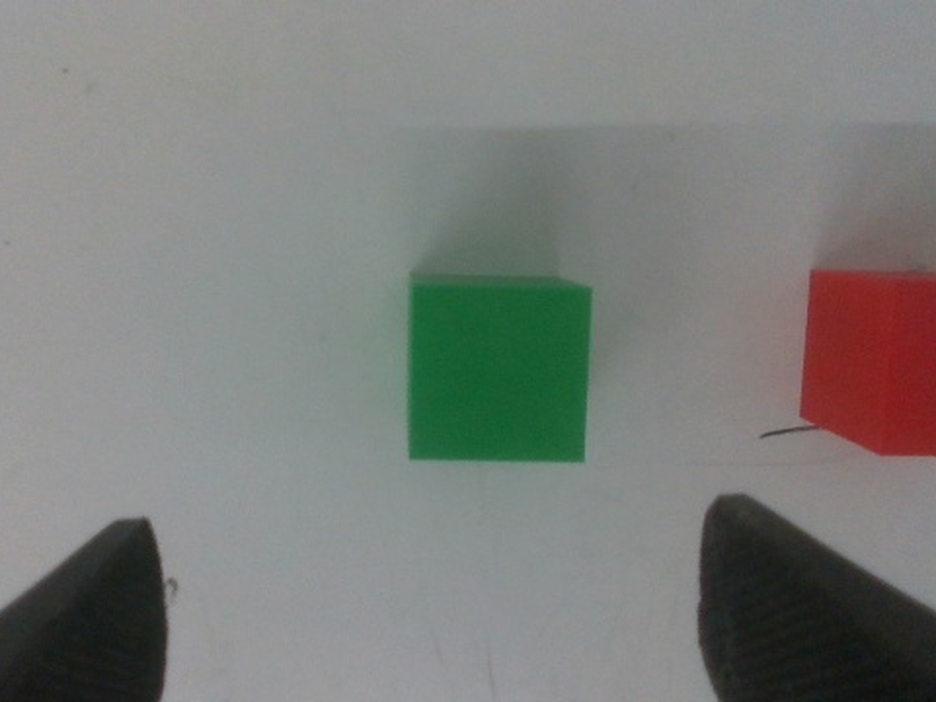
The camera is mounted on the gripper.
Q: Looking from the camera, where would a wedge on the red cube near (921, 338) stop it from drifting sideways into the green cube near (500, 328), left or right?
A: left
Q: If things can only be pushed rightward in the camera's view, which of the green cube near (500, 328) or the red cube near (921, 338) should be pushed to widen the gap between them?
A: the red cube
